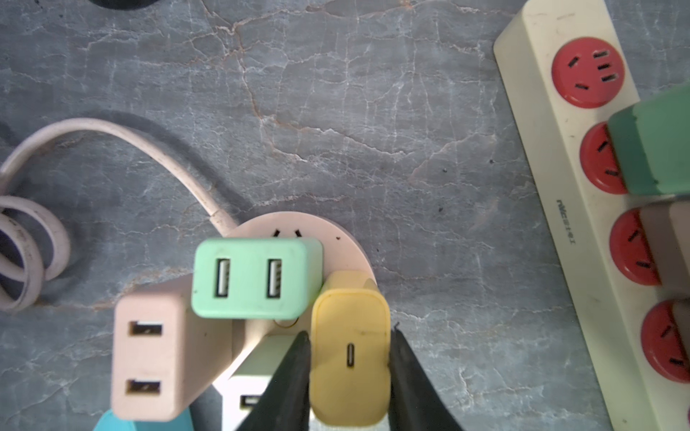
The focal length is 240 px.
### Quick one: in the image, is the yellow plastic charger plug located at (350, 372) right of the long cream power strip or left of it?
left

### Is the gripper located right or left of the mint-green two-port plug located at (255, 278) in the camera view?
right

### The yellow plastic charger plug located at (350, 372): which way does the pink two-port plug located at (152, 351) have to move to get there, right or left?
right

